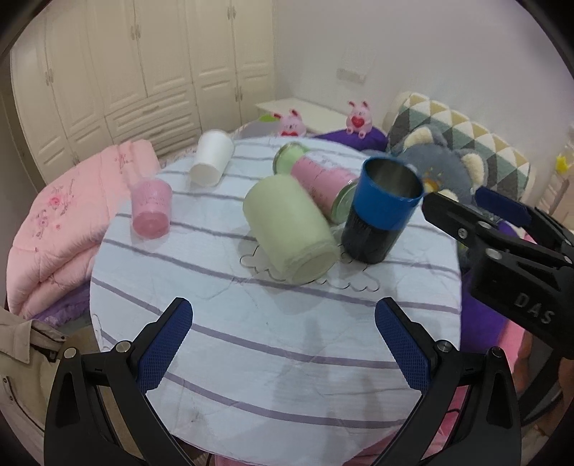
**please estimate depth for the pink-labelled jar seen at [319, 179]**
about 26.5 centimetres

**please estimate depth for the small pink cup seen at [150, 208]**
about 24.9 centimetres

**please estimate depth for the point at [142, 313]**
about 20.0 centimetres

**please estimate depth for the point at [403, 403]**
about 13.1 centimetres

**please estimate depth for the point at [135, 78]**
about 107.7 centimetres

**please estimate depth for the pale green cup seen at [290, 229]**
about 20.0 centimetres

